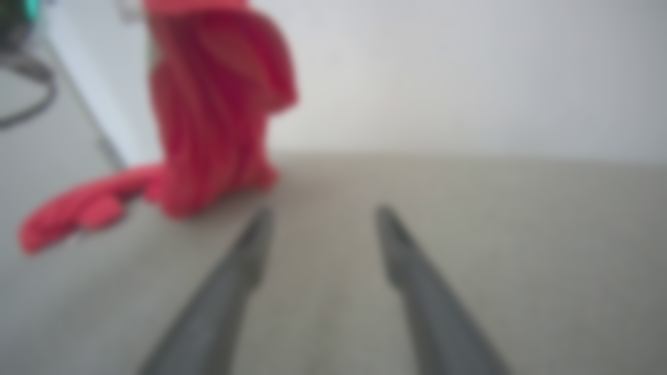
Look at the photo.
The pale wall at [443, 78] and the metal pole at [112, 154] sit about 1137 millimetres from each other.
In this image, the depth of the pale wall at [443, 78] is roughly 430 millimetres.
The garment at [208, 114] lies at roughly 247 millimetres from the camera.
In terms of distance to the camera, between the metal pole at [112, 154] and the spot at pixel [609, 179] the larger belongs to the metal pole at [112, 154].
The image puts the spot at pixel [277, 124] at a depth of 637 millimetres.
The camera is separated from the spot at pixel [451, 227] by 205 millimetres.
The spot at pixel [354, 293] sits 171 millimetres from the camera.
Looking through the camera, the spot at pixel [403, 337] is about 142 millimetres away.
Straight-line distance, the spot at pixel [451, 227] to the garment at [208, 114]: 246 millimetres.
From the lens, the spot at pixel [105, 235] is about 315 millimetres away.
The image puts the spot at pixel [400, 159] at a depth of 357 millimetres.
